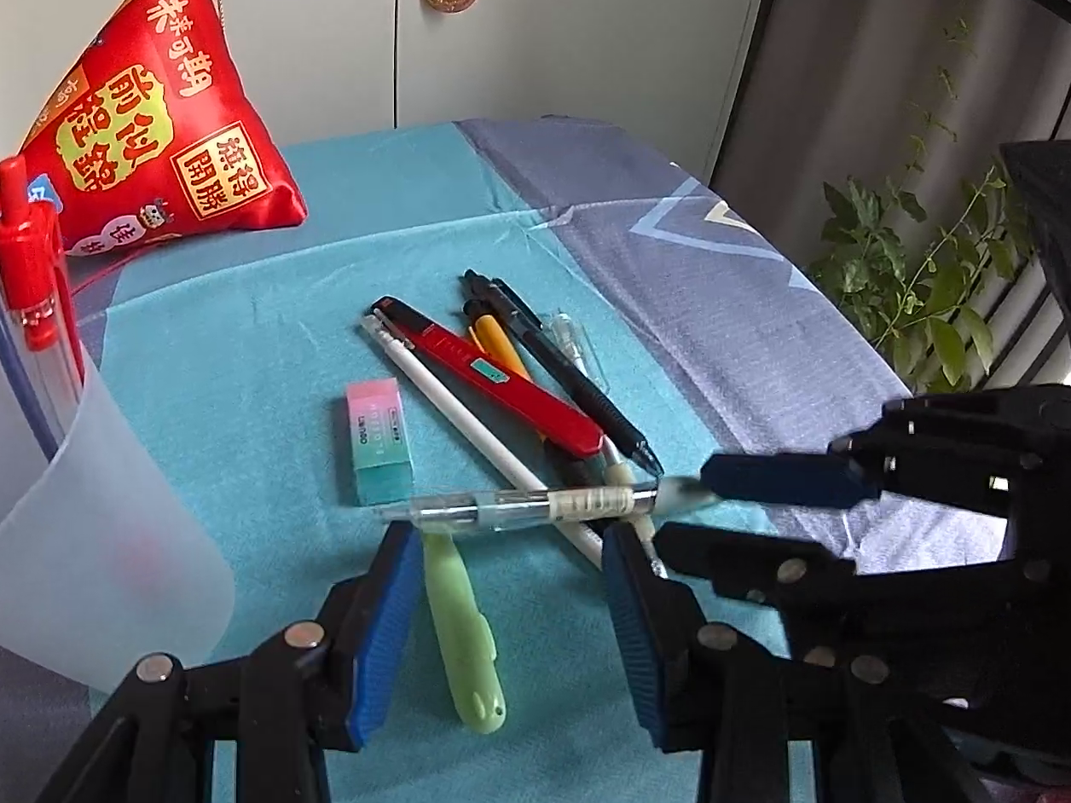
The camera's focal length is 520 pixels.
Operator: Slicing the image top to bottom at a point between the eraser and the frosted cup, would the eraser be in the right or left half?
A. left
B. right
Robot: B
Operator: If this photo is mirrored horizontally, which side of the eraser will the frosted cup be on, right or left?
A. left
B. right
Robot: B
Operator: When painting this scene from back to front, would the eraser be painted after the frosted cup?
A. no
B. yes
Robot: A
